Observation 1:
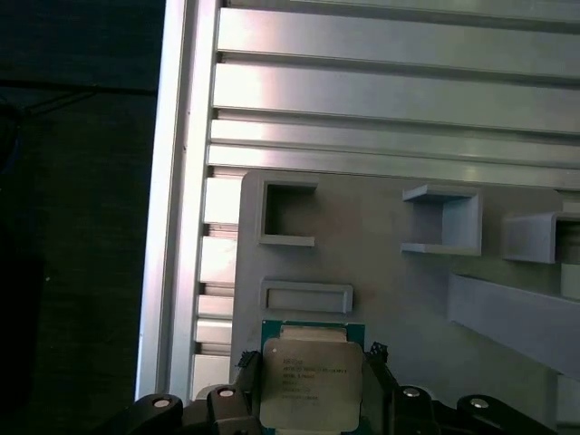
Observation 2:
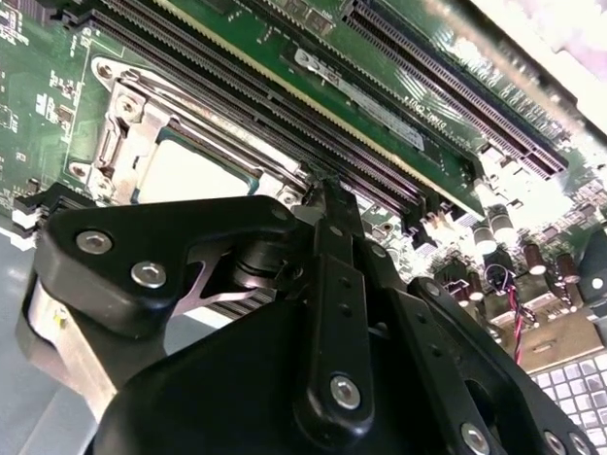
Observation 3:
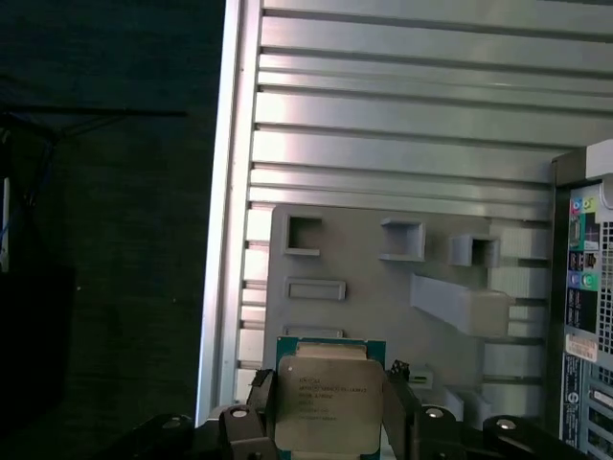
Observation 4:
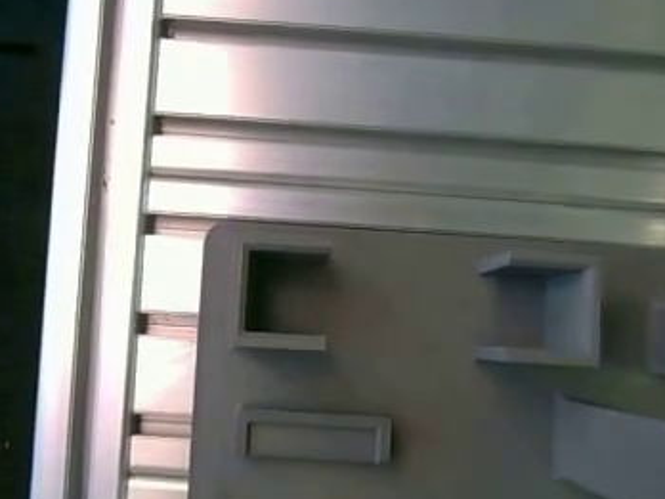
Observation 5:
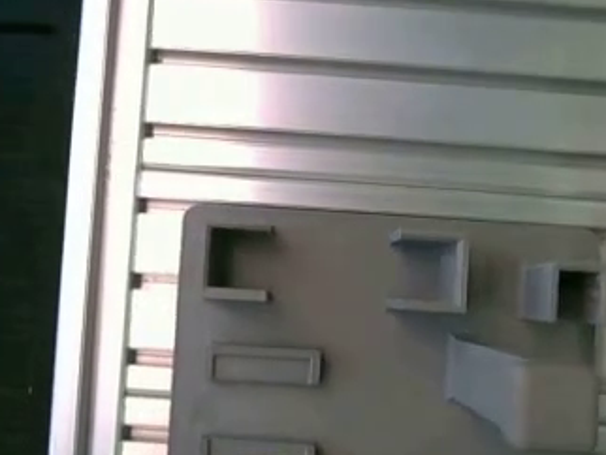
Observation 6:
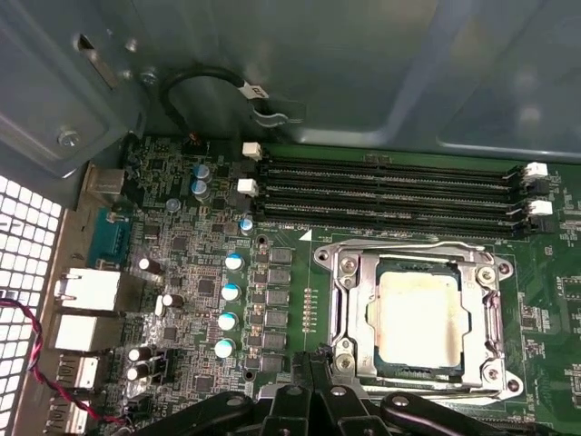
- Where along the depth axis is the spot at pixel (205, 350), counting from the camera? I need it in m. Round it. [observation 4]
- around 0.29 m
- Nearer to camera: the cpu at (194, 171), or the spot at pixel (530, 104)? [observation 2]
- the spot at pixel (530, 104)
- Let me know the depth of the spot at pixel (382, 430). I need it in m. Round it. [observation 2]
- around 0.07 m
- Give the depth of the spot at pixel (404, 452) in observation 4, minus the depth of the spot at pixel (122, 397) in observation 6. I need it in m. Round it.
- 0.12 m
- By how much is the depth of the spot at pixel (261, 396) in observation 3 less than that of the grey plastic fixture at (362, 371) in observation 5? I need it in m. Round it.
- 0.25 m
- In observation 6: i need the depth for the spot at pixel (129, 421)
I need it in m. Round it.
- around 0.15 m
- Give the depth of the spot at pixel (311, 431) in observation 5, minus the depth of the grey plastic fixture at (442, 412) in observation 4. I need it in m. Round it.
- 0.08 m
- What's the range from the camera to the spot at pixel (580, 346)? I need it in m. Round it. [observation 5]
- around 0.39 m
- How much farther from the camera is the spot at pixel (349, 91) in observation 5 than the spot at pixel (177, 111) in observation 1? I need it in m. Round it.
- 0.15 m
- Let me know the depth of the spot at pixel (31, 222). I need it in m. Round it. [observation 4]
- around 1.12 m
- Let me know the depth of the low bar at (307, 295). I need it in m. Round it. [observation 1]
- around 0.23 m
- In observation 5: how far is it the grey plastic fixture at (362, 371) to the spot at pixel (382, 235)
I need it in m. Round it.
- around 0.07 m
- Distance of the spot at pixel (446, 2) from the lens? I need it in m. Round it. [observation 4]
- around 0.32 m
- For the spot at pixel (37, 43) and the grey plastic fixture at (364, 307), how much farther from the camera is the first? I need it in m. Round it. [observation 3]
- around 0.87 m
